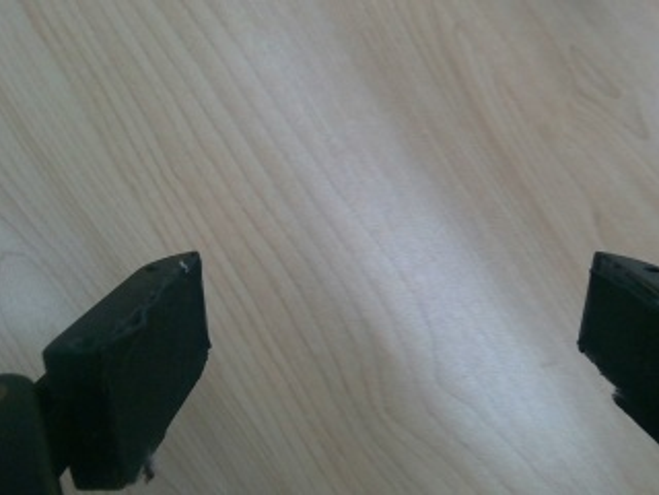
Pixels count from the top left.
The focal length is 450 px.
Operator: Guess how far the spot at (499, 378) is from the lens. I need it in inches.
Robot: 7.5 in.
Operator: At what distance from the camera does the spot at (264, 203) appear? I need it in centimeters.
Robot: 20.3 cm.
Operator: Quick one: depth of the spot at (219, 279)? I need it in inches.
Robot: 7.7 in.
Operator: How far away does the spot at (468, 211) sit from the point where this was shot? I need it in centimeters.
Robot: 20.6 cm.
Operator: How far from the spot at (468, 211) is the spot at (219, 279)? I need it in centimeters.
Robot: 11.7 cm.
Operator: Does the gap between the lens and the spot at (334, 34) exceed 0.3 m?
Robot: No.
